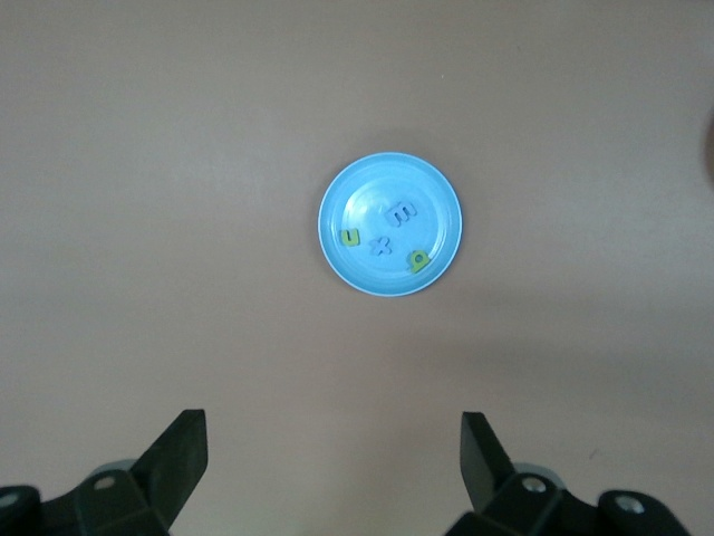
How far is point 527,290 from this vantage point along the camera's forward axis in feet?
2.063

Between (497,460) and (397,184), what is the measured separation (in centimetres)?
52.4

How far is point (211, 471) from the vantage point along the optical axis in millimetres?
682

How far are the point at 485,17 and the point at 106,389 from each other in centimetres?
78.6

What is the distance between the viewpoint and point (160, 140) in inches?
24.72

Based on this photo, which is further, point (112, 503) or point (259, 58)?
point (259, 58)

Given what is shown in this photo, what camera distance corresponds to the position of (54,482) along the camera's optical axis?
0.694 metres

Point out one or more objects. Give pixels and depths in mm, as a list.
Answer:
- blue plate (380,283): 622 mm

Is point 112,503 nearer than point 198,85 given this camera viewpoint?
Yes

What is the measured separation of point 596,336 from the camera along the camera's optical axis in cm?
63.2

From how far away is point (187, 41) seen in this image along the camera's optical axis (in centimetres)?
61.1

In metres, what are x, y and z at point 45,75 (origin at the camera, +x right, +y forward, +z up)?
(-0.459, 0.624, 0.287)

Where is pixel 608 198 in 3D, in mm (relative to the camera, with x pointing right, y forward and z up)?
(352, 610, 106)

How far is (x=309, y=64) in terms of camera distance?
0.607m

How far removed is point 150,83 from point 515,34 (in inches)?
20.54

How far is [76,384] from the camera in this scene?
674 millimetres

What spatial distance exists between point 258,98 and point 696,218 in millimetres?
646

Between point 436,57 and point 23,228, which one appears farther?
point 23,228
